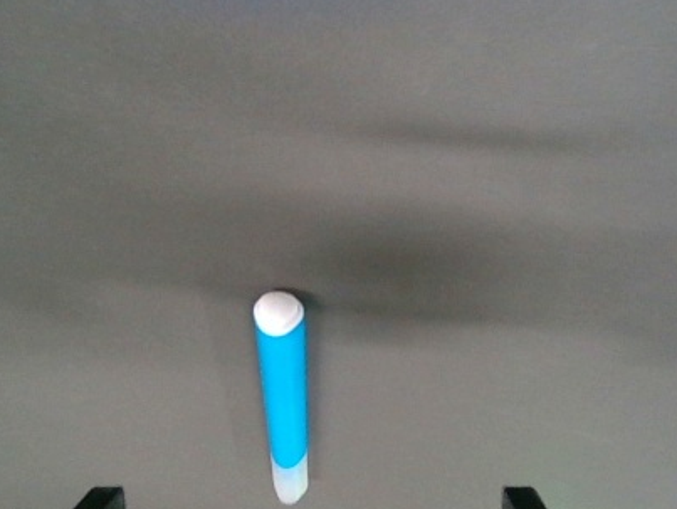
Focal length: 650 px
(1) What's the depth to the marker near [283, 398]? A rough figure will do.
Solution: Somewhere near 0.22 meters.
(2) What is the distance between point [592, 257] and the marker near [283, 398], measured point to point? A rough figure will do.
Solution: Straight line: 0.11 meters.
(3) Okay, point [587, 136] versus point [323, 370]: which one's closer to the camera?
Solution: The closer one is point [587, 136].
